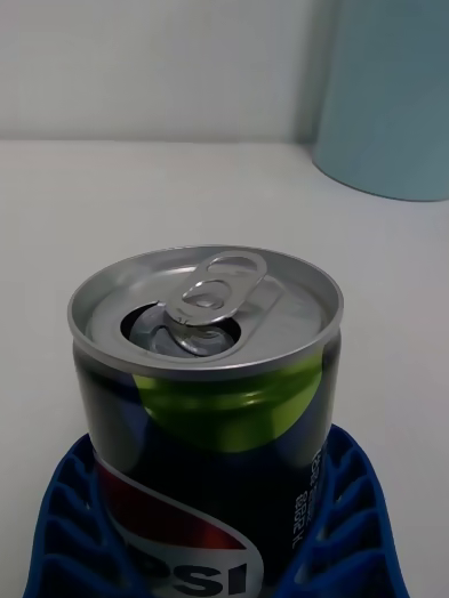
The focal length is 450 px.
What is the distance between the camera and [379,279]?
29.6 cm

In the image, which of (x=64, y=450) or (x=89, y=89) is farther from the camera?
(x=89, y=89)

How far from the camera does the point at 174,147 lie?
0.462 m

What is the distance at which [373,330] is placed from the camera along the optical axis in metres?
0.251

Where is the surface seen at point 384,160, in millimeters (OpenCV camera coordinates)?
(140, -121, 388)

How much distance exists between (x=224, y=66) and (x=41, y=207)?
24.0cm

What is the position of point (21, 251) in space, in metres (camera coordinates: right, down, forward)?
(-0.131, -0.031, 0.286)

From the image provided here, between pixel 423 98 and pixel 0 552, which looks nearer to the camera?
pixel 0 552

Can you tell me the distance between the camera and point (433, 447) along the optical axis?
0.631ft

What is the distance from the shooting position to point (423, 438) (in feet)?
0.642

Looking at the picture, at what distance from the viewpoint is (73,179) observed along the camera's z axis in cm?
38.2

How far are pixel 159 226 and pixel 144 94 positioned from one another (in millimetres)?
197

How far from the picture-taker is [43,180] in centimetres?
37.4

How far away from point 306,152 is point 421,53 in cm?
16.4

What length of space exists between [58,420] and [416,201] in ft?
1.168

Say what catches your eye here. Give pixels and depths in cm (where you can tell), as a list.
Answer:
- light blue bin (415, 65): 33.9 cm
- can (209, 430)

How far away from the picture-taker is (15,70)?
410 mm

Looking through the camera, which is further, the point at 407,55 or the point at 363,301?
the point at 407,55
